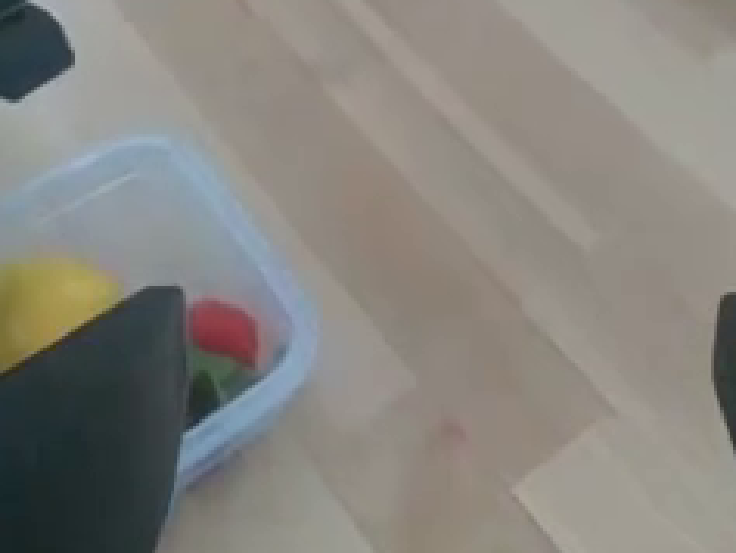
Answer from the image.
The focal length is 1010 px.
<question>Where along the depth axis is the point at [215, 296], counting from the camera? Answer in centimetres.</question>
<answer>Close to 36.9 cm.</answer>
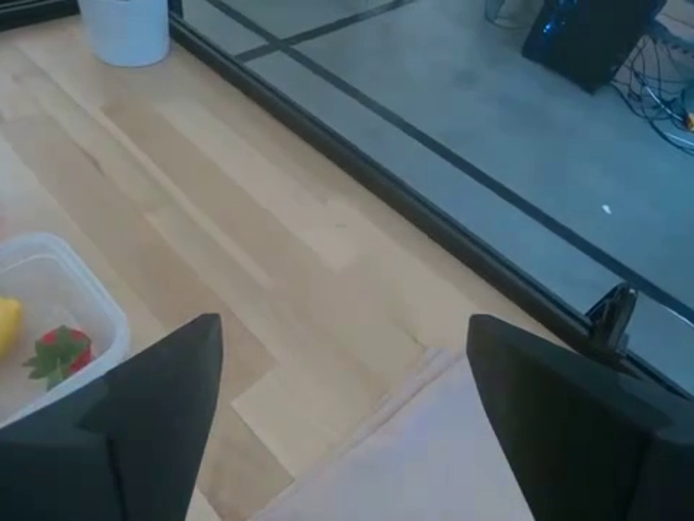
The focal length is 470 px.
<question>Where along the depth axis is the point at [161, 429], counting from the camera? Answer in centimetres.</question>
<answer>Close to 7.0 cm.</answer>
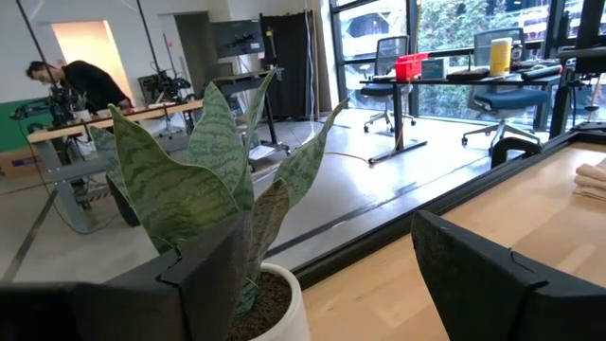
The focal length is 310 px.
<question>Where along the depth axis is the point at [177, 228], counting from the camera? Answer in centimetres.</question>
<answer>Close to 17.4 cm.</answer>
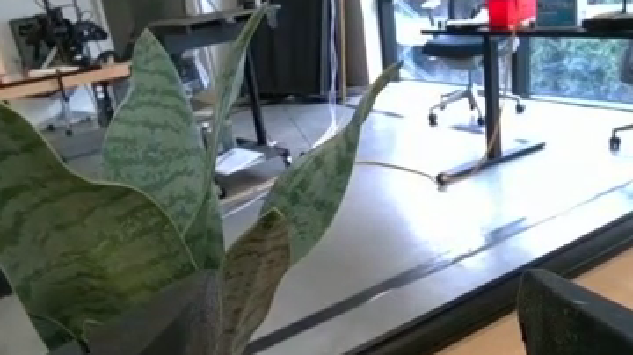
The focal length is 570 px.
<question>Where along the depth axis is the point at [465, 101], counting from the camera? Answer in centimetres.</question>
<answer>Close to 446.7 cm.</answer>
